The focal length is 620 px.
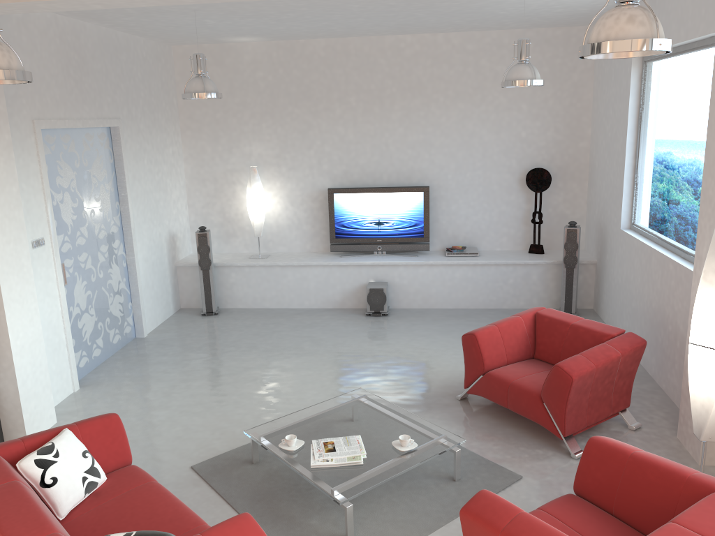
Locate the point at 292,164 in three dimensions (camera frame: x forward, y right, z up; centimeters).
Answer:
(852, -89, 143)

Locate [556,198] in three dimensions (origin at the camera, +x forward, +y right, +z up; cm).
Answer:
(825, 266, 93)

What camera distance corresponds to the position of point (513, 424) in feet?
16.6

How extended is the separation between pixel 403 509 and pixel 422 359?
8.44ft

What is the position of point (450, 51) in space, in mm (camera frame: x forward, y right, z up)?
(7962, 1190, 2779)

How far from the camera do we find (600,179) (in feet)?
24.9

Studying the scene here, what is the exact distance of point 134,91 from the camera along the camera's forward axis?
7.24 meters

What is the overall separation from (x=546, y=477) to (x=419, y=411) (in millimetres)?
1311

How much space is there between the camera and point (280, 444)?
14.0 ft

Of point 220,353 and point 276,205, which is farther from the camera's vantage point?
point 276,205

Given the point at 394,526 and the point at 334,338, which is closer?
the point at 394,526

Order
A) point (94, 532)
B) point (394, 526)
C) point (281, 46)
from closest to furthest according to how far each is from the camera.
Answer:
1. point (94, 532)
2. point (394, 526)
3. point (281, 46)

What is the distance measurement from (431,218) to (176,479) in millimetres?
5166

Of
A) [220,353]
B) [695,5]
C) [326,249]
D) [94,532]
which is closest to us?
[94,532]

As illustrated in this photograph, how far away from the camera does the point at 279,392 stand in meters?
5.80

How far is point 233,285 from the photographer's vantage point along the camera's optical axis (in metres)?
8.40

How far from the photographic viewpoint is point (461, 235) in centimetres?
851

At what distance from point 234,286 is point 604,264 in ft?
15.6

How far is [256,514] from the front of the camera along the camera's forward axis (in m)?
4.00

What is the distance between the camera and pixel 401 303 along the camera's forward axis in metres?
8.21

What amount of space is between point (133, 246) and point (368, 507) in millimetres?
4486

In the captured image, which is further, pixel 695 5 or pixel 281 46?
pixel 281 46

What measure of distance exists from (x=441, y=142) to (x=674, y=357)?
13.6ft
